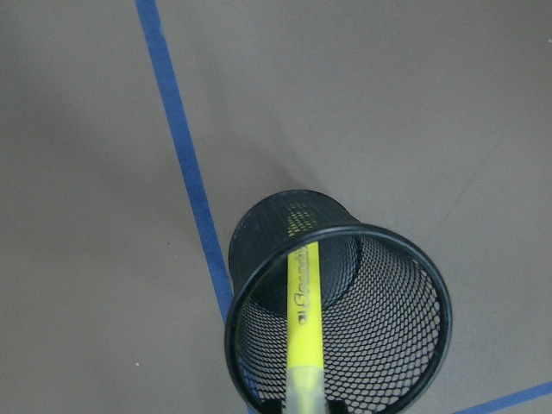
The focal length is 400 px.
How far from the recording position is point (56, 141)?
0.21 meters

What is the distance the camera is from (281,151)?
0.760ft

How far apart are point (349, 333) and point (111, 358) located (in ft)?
0.47

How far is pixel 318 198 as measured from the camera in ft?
0.76

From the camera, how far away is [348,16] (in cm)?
22.1

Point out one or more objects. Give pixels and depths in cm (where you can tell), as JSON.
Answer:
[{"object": "yellow pen", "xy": [304, 320], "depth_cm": 16.8}, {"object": "black mesh cup", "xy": [428, 285]}]

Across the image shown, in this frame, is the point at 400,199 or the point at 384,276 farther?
the point at 400,199

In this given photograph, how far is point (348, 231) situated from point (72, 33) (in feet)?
0.56

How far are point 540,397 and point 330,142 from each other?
253mm

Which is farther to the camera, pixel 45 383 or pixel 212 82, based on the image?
pixel 45 383

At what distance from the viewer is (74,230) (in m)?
0.23

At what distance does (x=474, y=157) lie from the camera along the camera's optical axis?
0.25 metres

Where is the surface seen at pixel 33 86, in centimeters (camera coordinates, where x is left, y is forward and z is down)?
(12.6, 20.7, -6.3)

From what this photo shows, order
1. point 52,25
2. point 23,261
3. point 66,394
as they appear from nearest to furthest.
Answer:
1. point 52,25
2. point 23,261
3. point 66,394

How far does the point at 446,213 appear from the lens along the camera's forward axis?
10.02 inches

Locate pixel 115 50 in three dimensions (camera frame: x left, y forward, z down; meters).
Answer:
(0.084, 0.208, -0.082)

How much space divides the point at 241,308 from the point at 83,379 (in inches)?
6.12

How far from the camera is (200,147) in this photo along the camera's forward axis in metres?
0.23
